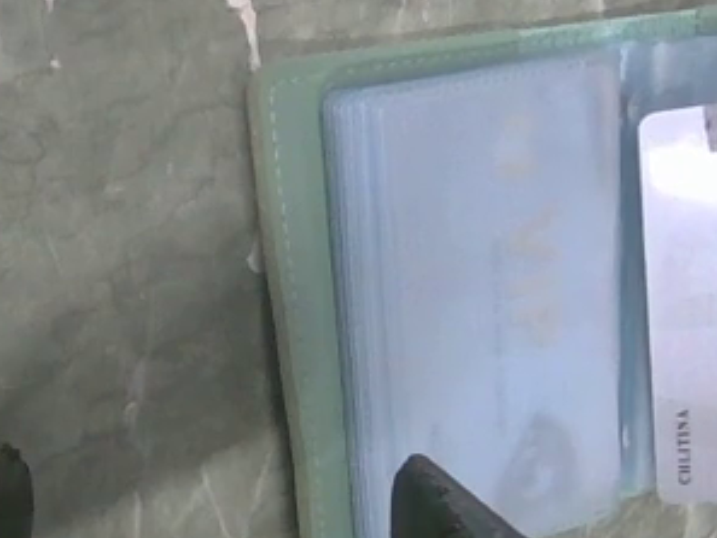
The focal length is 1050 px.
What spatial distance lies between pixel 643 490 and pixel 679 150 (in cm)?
7.9

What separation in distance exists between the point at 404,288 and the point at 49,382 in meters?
0.062

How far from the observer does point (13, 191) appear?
153 mm

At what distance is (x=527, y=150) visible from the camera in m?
0.191

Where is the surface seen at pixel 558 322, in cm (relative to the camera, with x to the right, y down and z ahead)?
(3.8, 1.1, 20.5)

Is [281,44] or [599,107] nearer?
[281,44]

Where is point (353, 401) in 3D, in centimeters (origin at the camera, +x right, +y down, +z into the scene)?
(-0.1, 2.3, 18.3)

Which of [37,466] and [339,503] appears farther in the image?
[339,503]

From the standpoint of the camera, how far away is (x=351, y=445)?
185 millimetres

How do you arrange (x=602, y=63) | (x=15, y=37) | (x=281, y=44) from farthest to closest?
1. (x=602, y=63)
2. (x=281, y=44)
3. (x=15, y=37)

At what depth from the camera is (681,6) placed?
0.225m

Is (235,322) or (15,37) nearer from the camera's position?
(15,37)

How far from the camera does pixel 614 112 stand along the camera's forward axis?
0.666 feet

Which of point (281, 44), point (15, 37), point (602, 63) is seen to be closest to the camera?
point (15, 37)

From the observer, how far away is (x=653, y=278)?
21.3 centimetres

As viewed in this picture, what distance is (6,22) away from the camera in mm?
149

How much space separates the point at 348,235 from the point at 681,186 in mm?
71

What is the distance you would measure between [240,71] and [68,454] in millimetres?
68

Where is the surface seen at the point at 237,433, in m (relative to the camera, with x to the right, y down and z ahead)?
(-0.022, 0.029, 0.182)

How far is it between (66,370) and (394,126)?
0.218 ft

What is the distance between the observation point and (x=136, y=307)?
0.167 m

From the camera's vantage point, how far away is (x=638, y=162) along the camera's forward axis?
20.6 cm

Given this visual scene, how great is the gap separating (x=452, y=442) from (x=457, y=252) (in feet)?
0.117
